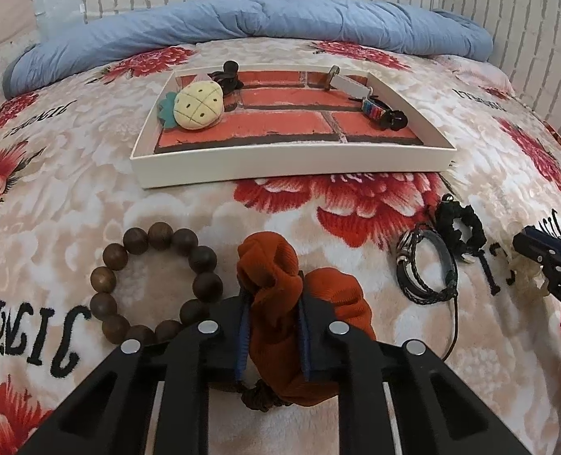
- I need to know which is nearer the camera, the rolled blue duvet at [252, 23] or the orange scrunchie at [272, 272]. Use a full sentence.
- Of the two, the rolled blue duvet at [252, 23] and the orange scrunchie at [272, 272], the one nearest the camera is the orange scrunchie.
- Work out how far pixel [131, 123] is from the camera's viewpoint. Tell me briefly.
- Pixel [131, 123] lies at roughly 26.8 centimeters from the camera.
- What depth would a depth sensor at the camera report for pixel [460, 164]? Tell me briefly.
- Pixel [460, 164] is at a depth of 27.0 centimeters.
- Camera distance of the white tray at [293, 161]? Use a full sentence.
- In this image, the depth of the white tray at [293, 161] is roughly 20.6 centimeters.
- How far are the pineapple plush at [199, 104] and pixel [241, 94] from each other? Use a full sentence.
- The straight-line distance between the pineapple plush at [199, 104] and pixel [241, 94] is 11.3 centimeters.
